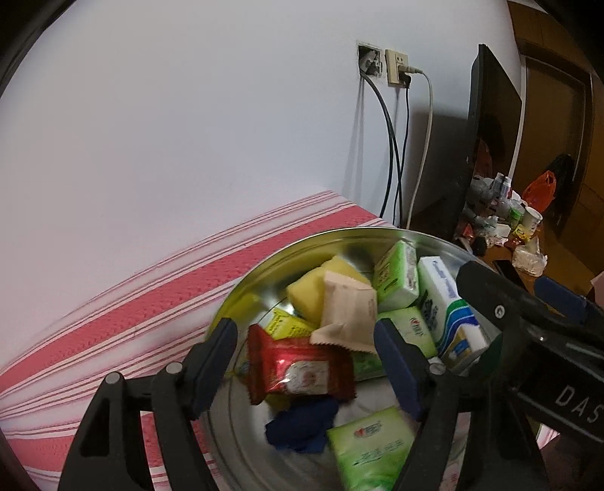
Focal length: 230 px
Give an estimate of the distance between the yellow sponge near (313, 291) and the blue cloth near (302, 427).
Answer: 11.4 centimeters
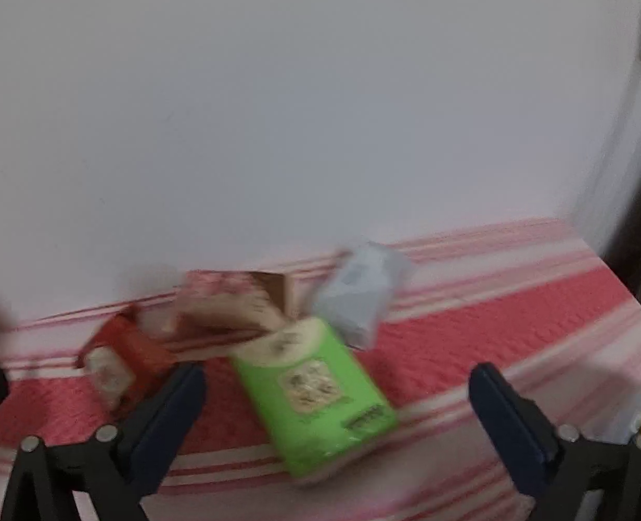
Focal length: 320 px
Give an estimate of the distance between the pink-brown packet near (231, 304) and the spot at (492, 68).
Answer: 20.1 centimeters
